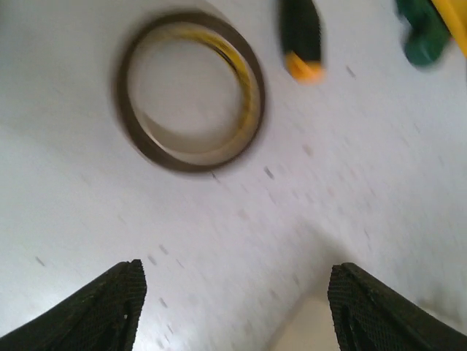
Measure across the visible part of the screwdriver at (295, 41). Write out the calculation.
True size ~ 2.9 cm
Edges: (281, 42), (321, 40)
Apparent size = sqrt((321 - 281)**2 + (42 - 40)**2) = 40 px
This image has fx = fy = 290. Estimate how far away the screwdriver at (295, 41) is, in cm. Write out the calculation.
Depth = focal length * true size / apparent size = 290 * 2.9 / 40 = 21.0 cm
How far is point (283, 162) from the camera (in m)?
0.227
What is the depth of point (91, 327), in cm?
6.3
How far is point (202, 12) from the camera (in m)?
0.188
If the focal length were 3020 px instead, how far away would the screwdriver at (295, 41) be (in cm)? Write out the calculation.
Depth = focal length * true size / apparent size = 3020 * 2.9 / 40 = 218.9 cm
